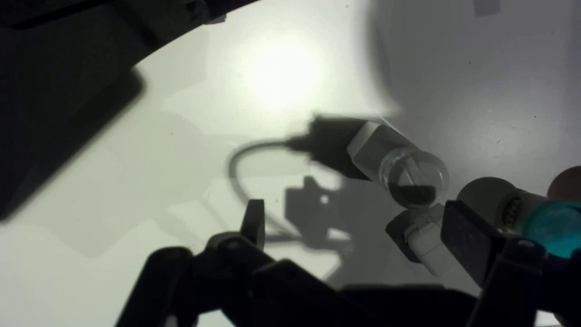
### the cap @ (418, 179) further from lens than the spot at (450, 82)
no

